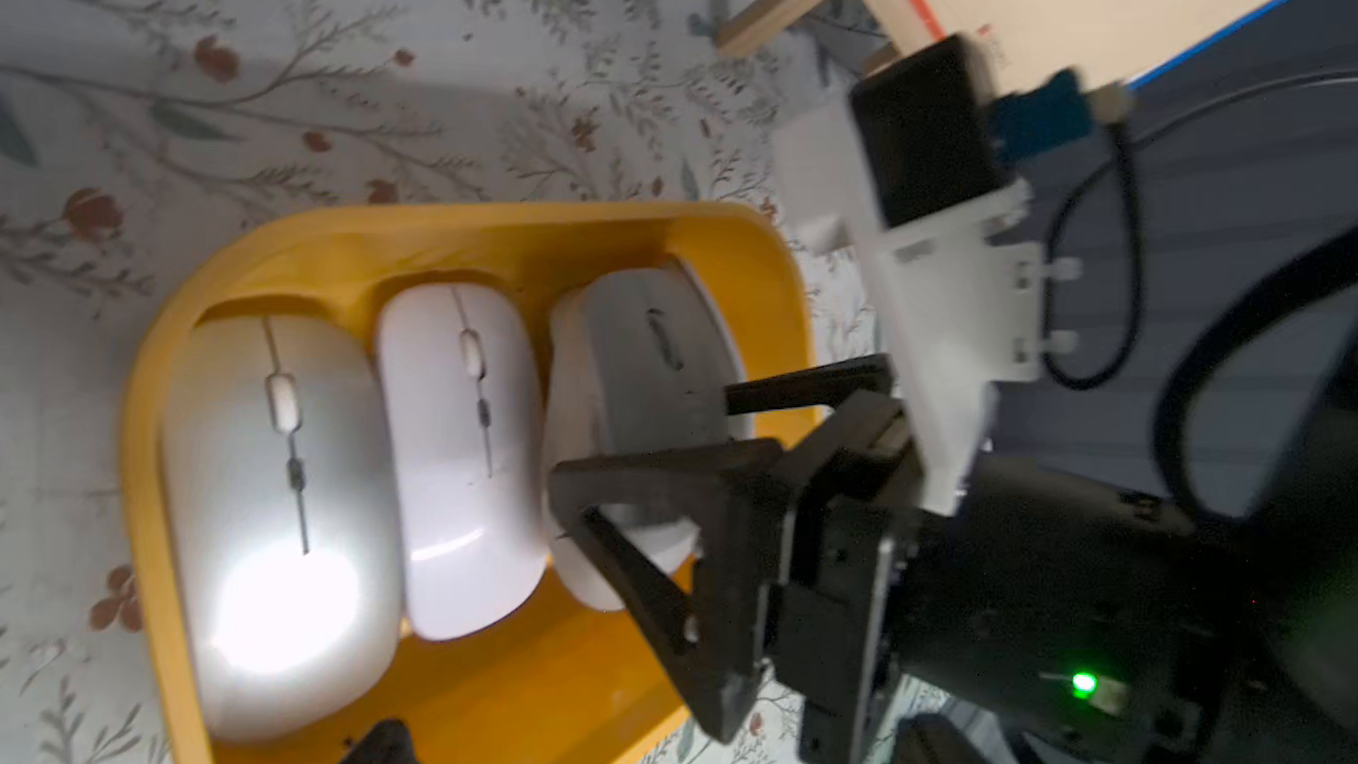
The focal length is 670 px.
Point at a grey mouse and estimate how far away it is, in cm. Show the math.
Location: (282, 496)
Endpoints: (257, 316), (311, 722)
Span in pixels = √((311 - 257)² + (722 - 316)²) = 410 px
Real span ≈ 10.4 cm
Distance from the camera = focal length · real span / span in pixels = 670 · 10.4 / 410 = 17.0 cm
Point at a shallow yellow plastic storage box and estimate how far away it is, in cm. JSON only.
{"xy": [535, 704], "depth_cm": 23.2}
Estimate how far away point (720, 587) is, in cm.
14.1
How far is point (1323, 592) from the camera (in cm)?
10.4
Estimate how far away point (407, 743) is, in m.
0.09
